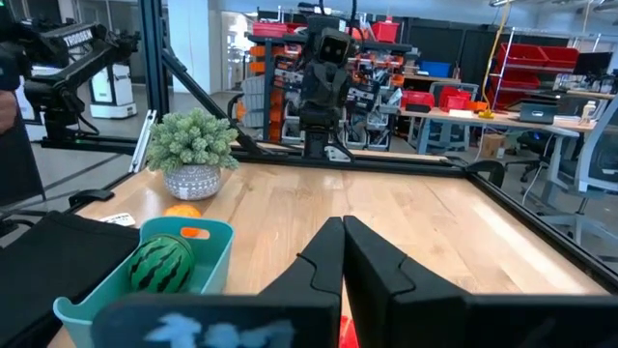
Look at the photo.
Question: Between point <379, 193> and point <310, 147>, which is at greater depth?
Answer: Point <310, 147>.

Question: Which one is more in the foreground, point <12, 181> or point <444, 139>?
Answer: Point <12, 181>.

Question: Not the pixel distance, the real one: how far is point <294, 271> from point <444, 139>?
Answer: Roughly 2938 mm.

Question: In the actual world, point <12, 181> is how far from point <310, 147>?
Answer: Roughly 2218 mm.

